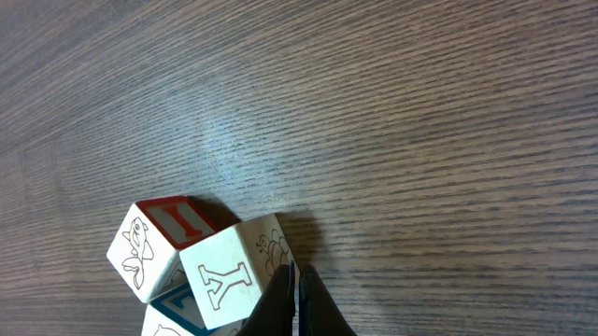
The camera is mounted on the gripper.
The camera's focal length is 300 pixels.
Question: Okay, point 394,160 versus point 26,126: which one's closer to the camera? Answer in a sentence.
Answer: The nearer one is point 394,160.

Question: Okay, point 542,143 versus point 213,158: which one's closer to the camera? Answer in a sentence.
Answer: The nearer one is point 542,143.

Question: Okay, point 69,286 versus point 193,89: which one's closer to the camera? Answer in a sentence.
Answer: The nearer one is point 193,89.

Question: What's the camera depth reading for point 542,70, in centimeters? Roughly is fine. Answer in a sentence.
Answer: I'd estimate 9cm.

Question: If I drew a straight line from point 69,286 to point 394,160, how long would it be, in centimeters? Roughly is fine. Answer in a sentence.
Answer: My estimate is 21cm.

